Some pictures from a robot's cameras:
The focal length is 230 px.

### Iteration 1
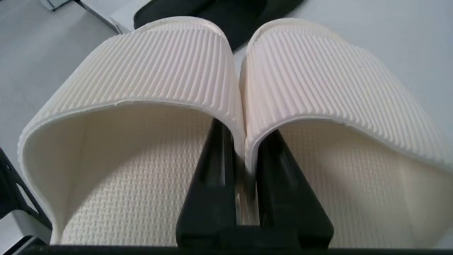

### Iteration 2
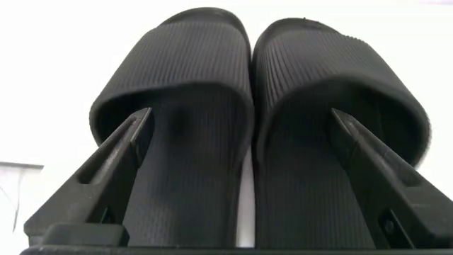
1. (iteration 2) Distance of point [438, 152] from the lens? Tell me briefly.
Maybe 0.156 m.
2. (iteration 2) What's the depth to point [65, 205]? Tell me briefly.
About 0.066 m.
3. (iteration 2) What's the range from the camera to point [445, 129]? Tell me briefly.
Estimated at 0.161 m.
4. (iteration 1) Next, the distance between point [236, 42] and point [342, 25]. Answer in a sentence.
I'd say 0.144 m.
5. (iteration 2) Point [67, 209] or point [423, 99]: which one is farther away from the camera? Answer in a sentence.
Point [423, 99] is the more distant one.
